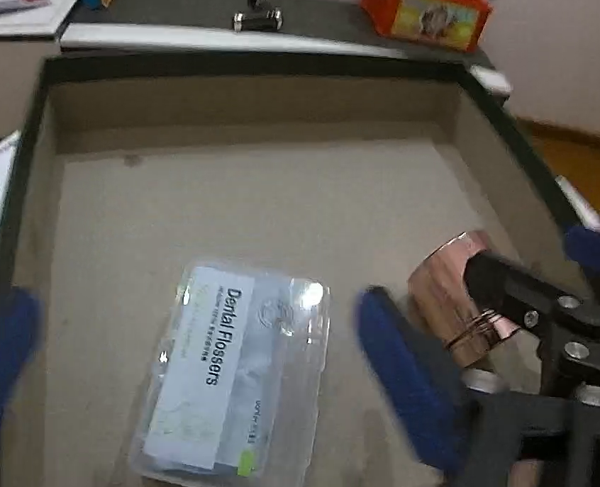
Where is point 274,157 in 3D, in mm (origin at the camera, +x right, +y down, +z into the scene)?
(-15, -52, 260)

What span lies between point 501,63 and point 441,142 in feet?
4.67

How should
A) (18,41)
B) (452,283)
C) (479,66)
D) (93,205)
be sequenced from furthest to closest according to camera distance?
(479,66) → (18,41) → (93,205) → (452,283)

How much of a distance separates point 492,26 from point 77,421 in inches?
63.06

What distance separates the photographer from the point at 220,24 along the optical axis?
0.93m

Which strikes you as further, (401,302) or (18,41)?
(18,41)

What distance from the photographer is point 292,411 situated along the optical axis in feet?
0.48

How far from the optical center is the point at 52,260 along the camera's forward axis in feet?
0.61

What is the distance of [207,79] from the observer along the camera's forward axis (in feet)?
0.78

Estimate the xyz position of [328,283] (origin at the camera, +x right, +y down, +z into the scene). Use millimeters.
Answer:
(14, 20, 219)

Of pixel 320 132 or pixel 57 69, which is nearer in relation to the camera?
pixel 57 69

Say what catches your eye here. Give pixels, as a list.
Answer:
- clear plastic floss box (237, 386)

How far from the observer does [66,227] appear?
198mm

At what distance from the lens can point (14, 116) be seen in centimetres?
92.8

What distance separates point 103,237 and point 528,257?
0.810 ft

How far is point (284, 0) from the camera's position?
1087 mm

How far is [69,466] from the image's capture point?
139 millimetres

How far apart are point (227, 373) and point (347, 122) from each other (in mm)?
196
